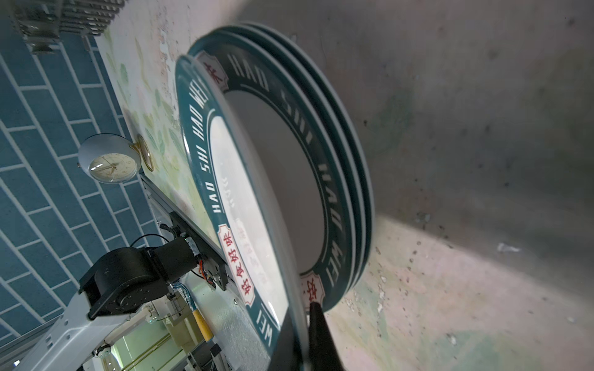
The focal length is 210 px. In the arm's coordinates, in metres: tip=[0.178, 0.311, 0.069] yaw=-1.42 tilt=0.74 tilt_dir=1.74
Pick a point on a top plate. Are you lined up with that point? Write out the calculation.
Top plate: at (225, 180)
Spot straight below the gripper: (363, 243)
Offset right in the picture ≈ -0.116 m
Offset up in the picture ≈ 0.016 m
Picture right, in the arm's axes = (cos(yaw), sin(yaw)) = (cos(-1.42), sin(-1.42)) = (0.150, -0.989)
Picture up, in the arm's axes = (-sin(yaw), cos(yaw)) = (0.989, 0.150)
Move = offset right × picture right + offset up × picture up = -0.116 × (0.150, -0.989) + 0.016 × (0.989, 0.150) = (-0.002, 0.117) m
Target = tip + move = (0.178, 0.311) + (-0.002, 0.117) = (0.176, 0.428) m
Distance to move = √((-0.002)² + 0.117²) = 0.117 m
Lined up (within 0.02 m)? 0.117 ≥ 0.02, so no
